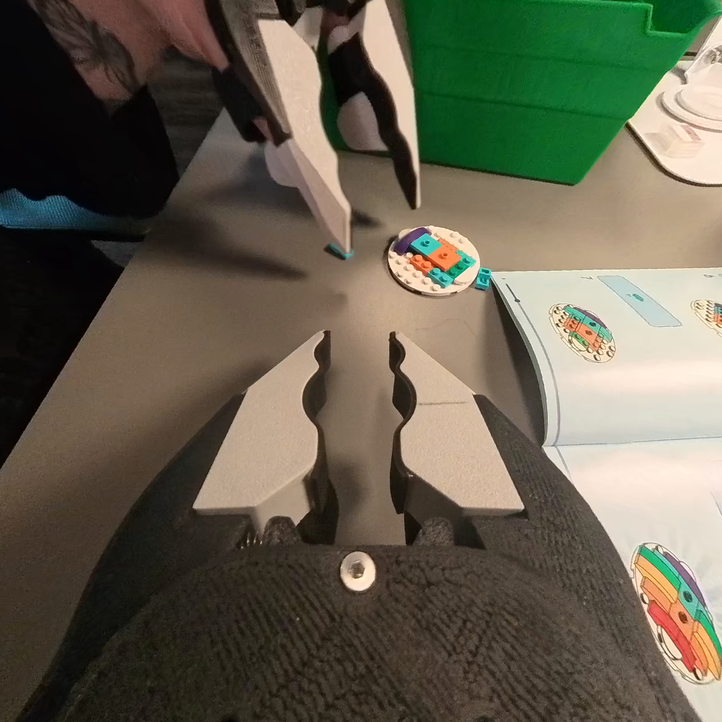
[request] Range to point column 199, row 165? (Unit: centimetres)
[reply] About 26.9 cm from the camera.
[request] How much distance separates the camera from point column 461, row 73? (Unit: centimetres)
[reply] It's 20.4 cm away.
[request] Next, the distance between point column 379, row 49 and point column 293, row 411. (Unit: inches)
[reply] Roughly 7.6 in in a straight line.
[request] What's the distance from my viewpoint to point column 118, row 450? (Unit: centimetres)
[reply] It's 15.6 cm away.
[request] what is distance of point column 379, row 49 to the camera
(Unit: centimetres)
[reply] About 15.8 cm.
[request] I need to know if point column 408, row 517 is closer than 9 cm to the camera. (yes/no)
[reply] No.
